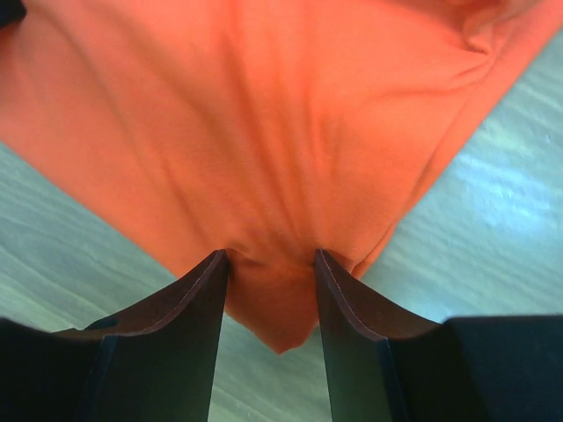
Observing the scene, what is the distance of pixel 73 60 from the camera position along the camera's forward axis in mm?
169

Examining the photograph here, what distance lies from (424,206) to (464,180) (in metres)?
0.018

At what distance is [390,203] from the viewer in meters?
0.144

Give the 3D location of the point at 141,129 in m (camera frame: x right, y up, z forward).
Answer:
(-0.068, 0.040, 0.165)

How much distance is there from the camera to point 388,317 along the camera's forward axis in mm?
76

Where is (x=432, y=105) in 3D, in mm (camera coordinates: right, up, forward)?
(59, 43, 136)

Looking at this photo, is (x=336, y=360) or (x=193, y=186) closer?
(x=336, y=360)

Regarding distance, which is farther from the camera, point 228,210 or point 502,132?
point 228,210

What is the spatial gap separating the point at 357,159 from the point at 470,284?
2.78 inches

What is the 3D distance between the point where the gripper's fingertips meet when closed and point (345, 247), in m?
0.033

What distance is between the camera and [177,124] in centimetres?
16.1

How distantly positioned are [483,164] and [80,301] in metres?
0.208

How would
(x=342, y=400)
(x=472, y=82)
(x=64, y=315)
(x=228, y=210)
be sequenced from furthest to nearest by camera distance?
(x=64, y=315) > (x=228, y=210) > (x=472, y=82) > (x=342, y=400)

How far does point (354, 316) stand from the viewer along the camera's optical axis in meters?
0.079

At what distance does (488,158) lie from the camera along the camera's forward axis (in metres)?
0.135

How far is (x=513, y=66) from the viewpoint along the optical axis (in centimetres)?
12.8

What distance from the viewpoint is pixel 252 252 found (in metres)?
0.159

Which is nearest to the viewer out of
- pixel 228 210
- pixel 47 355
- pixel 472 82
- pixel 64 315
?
pixel 47 355

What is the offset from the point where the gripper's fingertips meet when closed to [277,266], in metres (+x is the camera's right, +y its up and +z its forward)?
(0.003, -0.005, 0.011)

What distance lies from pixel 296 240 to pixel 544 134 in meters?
0.106

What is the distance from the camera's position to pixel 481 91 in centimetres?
13.2

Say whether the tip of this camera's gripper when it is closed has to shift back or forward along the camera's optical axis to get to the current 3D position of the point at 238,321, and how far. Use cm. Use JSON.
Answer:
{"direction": "forward", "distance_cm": 2.3}

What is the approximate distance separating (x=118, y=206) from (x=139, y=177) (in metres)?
0.020

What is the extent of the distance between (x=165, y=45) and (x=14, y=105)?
0.092 metres

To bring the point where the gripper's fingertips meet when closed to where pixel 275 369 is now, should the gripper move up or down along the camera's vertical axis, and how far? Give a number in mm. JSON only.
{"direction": "down", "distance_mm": 57}

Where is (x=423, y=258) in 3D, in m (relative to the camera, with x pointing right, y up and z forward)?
(0.059, -0.019, 0.146)

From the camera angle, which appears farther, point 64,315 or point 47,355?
point 64,315
